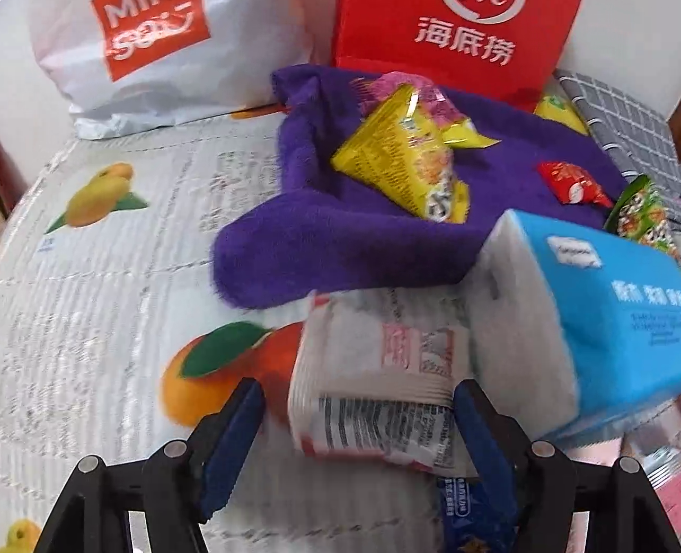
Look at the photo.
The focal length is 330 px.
- pixel column 633, row 320 depth (from camera) (mm): 86
- less depth (the yellow snack bag near column 407, row 165 vs the purple towel near column 343, row 229): purple towel
- distance from the dark blue packet near column 470, row 541 to the purple towel near column 343, row 229 (mm): 131
- the white snack packet near column 380, row 388 observed depth (mm): 105
- depth at the blue tissue pack near column 608, row 324 (mm): 85
- sensor-to-dark blue packet near column 470, row 541 distance (mm): 81
- viewer distance to the small red packet near column 571, row 186 (mm): 219
